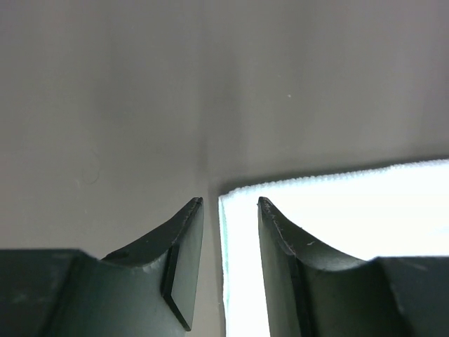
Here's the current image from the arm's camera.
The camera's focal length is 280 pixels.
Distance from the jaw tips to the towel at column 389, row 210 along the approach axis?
About 4.7 centimeters.
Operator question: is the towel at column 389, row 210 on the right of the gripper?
yep
